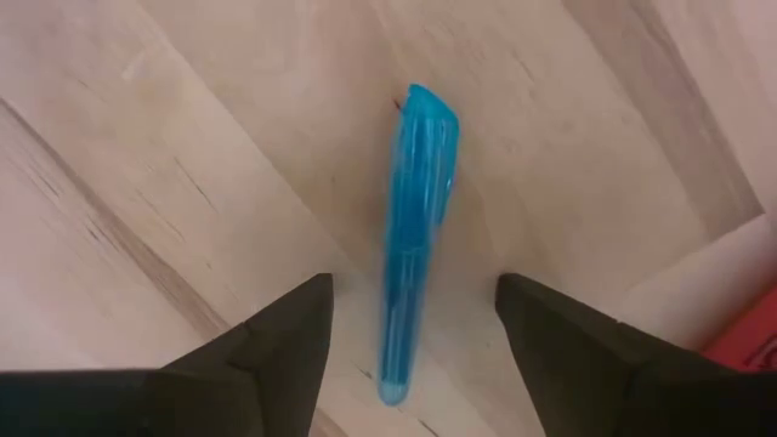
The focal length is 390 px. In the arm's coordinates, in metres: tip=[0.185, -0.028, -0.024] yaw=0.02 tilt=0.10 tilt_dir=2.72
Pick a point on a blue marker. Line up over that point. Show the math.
Blue marker: at (414, 237)
Where the gripper would land: (422, 288)
Error right in the picture ≈ -0.002 m
Error up in the picture ≈ 0.019 m
Picture right, in the arm's axes = (cos(yaw), sin(yaw)) = (cos(0.02), sin(0.02)) = (1.000, 0.020)
Picture up, in the arm's axes = (-sin(yaw), cos(yaw)) = (-0.020, 1.000)
Move = error right × picture right + error up × picture up = -0.002 × (1.000, 0.020) + 0.019 × (-0.020, 1.000) = (-0.002, 0.019) m
New position = tip + move = (0.185, -0.028) + (-0.002, 0.019) = (0.183, -0.009) m
Length of the move = √((-0.002)² + 0.019²) = 0.019 m
Already lined up (within 0.02 m)? 0.019 < 0.02, so yes
